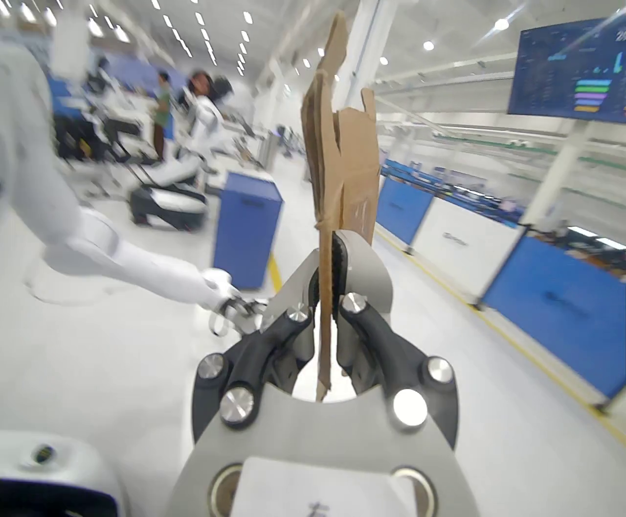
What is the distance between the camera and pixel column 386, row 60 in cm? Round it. It's roughly 607 cm from the lens.
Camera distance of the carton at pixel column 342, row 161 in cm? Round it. The camera is 11 cm from the carton at pixel column 342, row 161.
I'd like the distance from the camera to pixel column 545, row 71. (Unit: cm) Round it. It's 272 cm away.
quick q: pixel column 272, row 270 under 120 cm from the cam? no
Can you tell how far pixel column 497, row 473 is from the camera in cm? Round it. I'd estimate 126 cm.
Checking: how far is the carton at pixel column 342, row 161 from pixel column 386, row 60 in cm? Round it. About 794 cm, straight-line.
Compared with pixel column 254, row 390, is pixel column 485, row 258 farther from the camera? yes
